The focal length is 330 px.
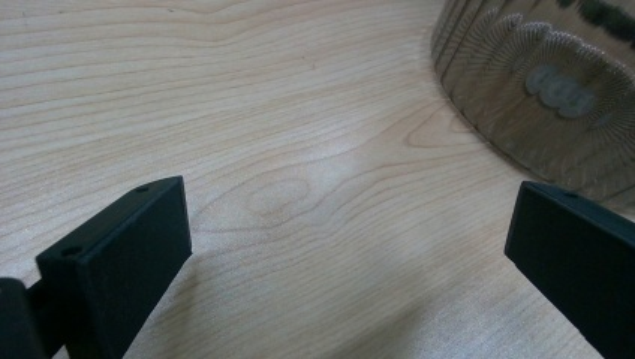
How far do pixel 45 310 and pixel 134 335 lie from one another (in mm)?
18

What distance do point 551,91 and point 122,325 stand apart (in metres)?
0.157

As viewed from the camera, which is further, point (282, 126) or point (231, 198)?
point (282, 126)

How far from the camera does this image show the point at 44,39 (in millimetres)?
145

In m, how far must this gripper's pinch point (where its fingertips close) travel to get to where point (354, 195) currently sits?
0.015

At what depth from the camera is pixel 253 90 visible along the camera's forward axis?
0.150 meters

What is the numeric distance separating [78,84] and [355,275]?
0.136 m

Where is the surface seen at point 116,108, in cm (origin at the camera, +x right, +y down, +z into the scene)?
(-8.2, -2.9, 13.1)

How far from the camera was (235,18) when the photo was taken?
17.9 cm

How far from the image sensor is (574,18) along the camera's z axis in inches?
4.42

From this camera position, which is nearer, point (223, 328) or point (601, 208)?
point (601, 208)

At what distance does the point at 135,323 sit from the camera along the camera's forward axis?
6.6 cm

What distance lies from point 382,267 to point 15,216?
0.392 ft

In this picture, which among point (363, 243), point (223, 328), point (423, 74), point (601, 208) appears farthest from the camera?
point (423, 74)

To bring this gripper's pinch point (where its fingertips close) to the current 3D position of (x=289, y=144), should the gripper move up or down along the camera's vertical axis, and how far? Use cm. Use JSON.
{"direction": "up", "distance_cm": 2.2}

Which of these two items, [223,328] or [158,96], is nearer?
[223,328]

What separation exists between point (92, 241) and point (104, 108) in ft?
0.312

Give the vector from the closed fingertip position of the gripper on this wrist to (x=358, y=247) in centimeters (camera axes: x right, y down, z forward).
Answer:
(0.5, 1.7, 0.2)

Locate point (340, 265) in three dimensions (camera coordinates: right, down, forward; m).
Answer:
(0.008, 0.029, 0.111)

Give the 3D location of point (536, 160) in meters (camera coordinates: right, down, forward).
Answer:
(0.098, -0.009, 0.145)

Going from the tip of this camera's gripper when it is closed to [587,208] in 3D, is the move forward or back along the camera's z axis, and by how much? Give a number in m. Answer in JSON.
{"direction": "back", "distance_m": 0.044}

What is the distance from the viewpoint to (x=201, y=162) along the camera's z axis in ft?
0.407

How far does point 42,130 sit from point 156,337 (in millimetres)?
89

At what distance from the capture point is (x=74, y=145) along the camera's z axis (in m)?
0.118

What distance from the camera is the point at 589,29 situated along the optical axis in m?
0.110

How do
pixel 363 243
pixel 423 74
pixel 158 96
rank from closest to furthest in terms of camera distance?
1. pixel 363 243
2. pixel 158 96
3. pixel 423 74

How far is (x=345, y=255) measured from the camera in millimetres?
113
